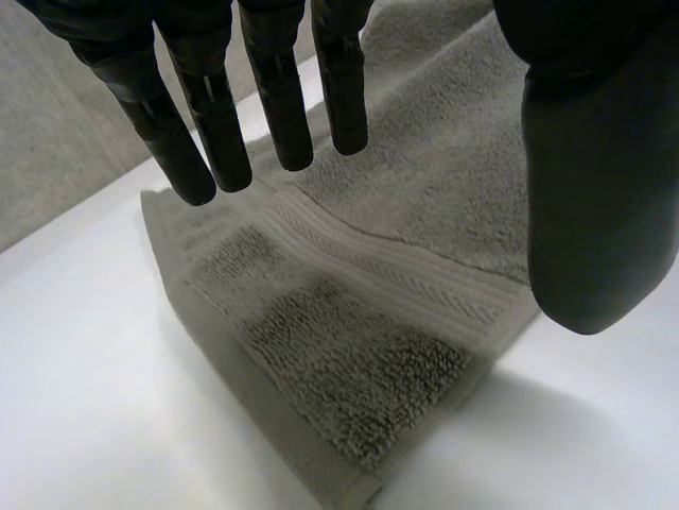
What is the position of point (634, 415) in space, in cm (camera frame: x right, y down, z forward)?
(12.9, 6.9, 18.1)

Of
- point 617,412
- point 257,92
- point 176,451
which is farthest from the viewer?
point 257,92

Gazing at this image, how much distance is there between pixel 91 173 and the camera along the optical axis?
1.980ft

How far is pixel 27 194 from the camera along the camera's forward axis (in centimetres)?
55.6

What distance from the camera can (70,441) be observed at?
0.858ft

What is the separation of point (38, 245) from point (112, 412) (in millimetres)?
358

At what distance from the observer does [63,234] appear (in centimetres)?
51.6

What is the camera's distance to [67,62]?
0.558 metres

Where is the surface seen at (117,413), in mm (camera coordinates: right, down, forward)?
(-144, 100, 267)

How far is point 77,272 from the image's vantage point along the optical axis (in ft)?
1.382

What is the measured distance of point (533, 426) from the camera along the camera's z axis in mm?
190

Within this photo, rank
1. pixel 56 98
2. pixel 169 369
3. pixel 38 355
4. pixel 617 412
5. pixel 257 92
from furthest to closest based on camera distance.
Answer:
pixel 257 92 > pixel 56 98 > pixel 38 355 > pixel 169 369 > pixel 617 412

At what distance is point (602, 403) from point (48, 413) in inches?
13.32

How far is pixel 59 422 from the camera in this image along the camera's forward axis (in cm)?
27.6

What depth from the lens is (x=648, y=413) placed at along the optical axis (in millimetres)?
181

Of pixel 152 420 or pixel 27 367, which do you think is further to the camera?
pixel 27 367

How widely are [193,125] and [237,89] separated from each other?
0.107m

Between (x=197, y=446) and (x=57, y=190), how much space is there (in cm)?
51.2

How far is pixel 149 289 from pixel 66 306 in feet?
0.303

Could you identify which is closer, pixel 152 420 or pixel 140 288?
pixel 152 420

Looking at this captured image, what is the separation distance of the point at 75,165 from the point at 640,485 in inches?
27.16

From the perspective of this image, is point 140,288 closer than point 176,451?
No

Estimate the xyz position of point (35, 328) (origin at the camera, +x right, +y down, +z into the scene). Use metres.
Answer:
(-0.273, 0.063, 0.370)
